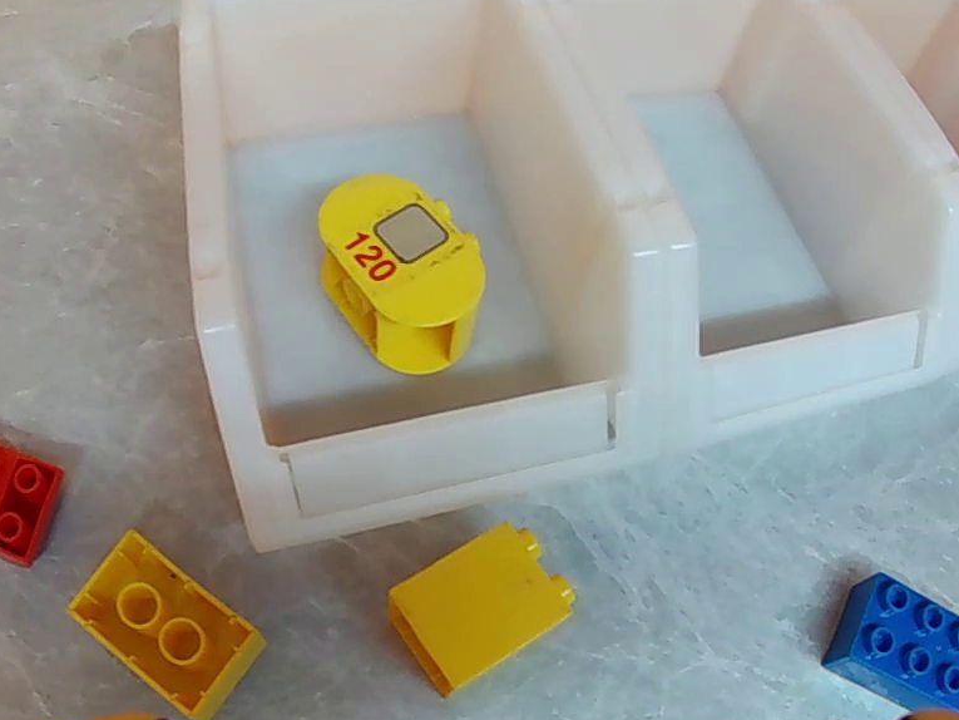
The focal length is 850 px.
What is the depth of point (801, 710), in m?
0.240
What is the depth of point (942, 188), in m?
0.255
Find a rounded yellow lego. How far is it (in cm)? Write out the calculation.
Position in the image: (401, 272)
Endpoints: (340, 185), (465, 350)
Apparent span = sqrt((465 - 340)^2 + (350 - 185)^2) = 207 px
Actual span: about 6.8 cm
Depth = focal length * actual span / apparent span = 850 * 6.8 / 207 = 27.9 cm
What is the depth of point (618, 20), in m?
0.318
